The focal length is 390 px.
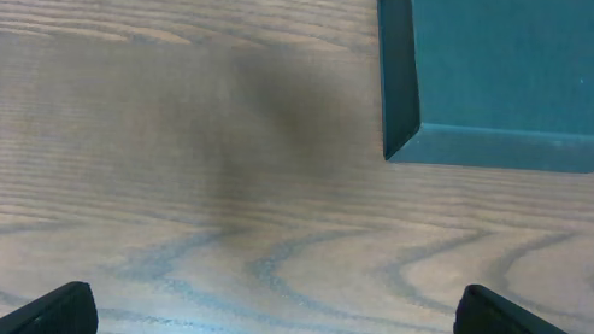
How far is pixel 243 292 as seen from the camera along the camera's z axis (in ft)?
1.057

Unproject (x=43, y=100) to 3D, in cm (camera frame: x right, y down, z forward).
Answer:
(-23.3, -6.1, 34.4)

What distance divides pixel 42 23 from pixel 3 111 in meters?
0.097

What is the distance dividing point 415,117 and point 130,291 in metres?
0.266

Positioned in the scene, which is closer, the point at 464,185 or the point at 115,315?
the point at 115,315

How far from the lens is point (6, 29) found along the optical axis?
0.359 metres

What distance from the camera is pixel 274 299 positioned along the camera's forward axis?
32.4cm

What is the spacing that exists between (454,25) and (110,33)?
12.41 inches

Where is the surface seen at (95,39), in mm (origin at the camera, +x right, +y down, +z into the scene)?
(-197, -125, 368)

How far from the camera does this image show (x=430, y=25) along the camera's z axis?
1.052 ft

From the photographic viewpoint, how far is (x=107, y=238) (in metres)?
0.319

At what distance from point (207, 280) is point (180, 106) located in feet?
0.523

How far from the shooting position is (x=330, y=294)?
0.331 metres

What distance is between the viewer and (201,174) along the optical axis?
1.132 feet

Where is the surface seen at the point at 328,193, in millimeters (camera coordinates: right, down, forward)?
(28, 24, 356)

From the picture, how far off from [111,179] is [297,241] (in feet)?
0.562

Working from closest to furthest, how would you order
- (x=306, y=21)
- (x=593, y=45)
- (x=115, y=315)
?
(x=115, y=315) → (x=593, y=45) → (x=306, y=21)

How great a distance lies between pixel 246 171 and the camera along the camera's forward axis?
351 millimetres

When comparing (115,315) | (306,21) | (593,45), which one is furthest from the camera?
(306,21)

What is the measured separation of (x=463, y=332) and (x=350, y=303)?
0.249 m

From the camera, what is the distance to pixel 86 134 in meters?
0.341

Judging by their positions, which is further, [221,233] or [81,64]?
[81,64]

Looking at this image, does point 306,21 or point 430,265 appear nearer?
point 430,265
